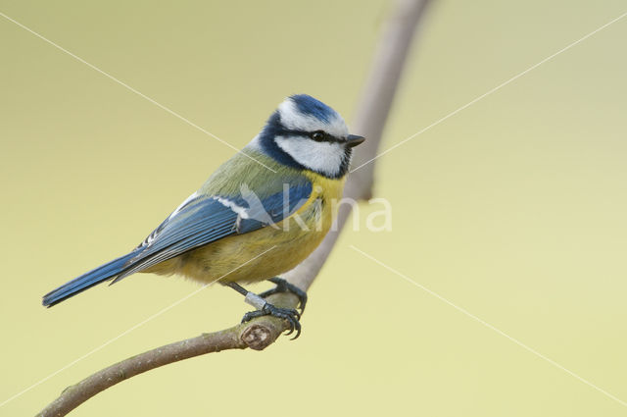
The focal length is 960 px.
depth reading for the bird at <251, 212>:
28.6 centimetres
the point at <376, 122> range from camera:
31.8 centimetres
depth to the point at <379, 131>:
31.9 centimetres
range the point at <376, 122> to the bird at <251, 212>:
5.9 centimetres
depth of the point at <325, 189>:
29.8 centimetres
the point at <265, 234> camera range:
28.5 centimetres
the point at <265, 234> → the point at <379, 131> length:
6.0 centimetres
